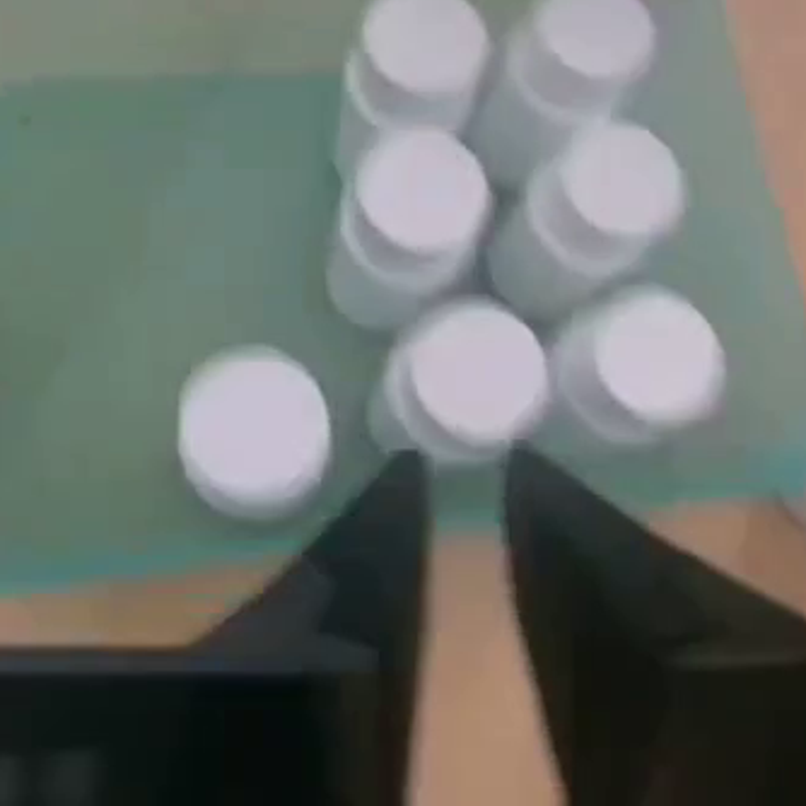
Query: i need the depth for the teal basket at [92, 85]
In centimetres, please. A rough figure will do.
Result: 28 cm
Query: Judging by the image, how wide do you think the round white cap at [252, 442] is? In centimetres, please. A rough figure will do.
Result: 4 cm
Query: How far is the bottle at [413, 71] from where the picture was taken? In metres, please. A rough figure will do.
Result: 0.22 m
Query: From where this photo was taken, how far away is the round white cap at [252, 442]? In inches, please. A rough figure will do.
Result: 7 in
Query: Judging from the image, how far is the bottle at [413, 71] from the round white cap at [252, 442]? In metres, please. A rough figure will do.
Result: 0.11 m
